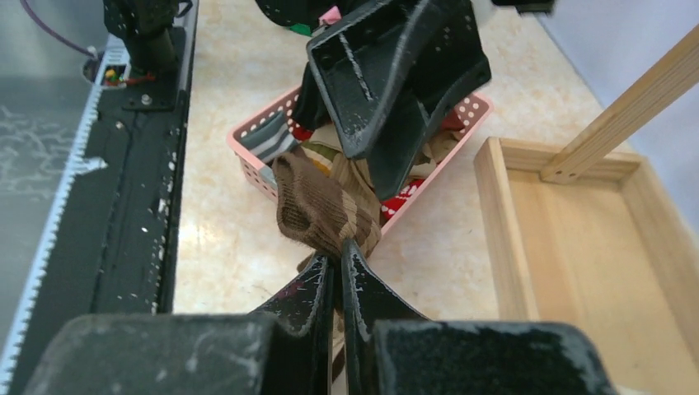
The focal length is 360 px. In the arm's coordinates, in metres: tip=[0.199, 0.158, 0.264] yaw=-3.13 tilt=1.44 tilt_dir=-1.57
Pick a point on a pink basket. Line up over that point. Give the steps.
Pink basket: pixel (474, 109)
Going straight down, the gripper lands at: (340, 249)
Offset right in the image ≈ 0.206 m
Offset up in the image ≈ 0.311 m
Image right, in the arm's axes = (cos(yaw), sin(yaw)) = (cos(-3.13), sin(-3.13)) = (-1.000, -0.012)
Image up, in the arm's axes = (-sin(yaw), cos(yaw)) = (0.012, -1.000)
Move = offset right * image right + offset up * image up = 0.206 * (-1.000, -0.012) + 0.311 * (0.012, -1.000) = (-0.202, -0.313) m
Goal = tip + move = (0.199, 0.158) + (-0.202, -0.313) = (-0.003, -0.155) m
Distance to move = sqrt((-0.202)^2 + (-0.313)^2) = 0.373 m
Lined up already (within 0.02 m)? 0.373 >= 0.02, so no
